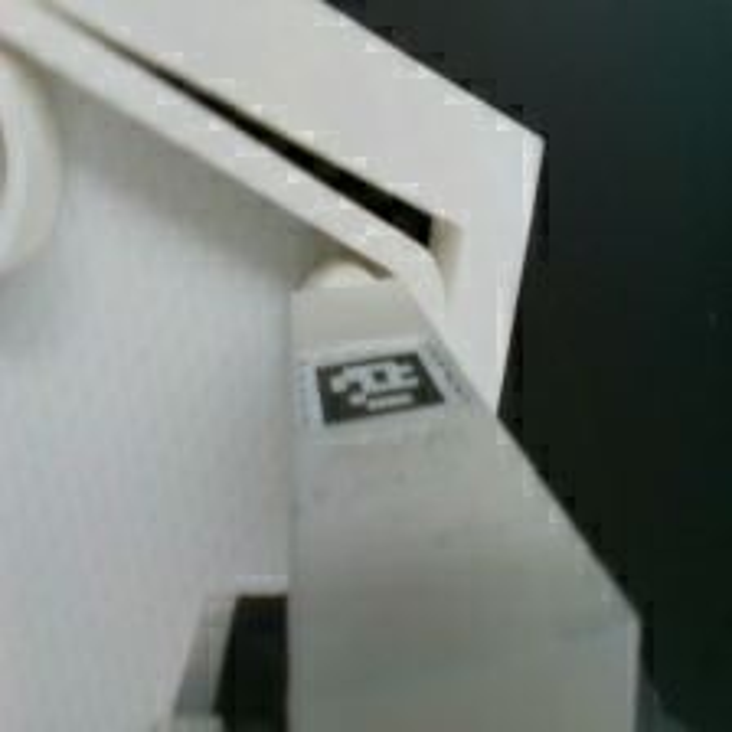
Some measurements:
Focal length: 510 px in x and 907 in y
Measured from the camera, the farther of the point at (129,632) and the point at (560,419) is the point at (560,419).
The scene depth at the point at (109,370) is 15.7 centimetres.
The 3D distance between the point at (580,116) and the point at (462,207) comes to 6.2 centimetres.
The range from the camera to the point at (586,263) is 18.7 centimetres.
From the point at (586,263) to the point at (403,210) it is 7.0 centimetres.
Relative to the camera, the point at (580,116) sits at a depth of 18.1 centimetres.
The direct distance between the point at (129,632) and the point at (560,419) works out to 15.5 centimetres.
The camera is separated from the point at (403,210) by 16.8 centimetres.
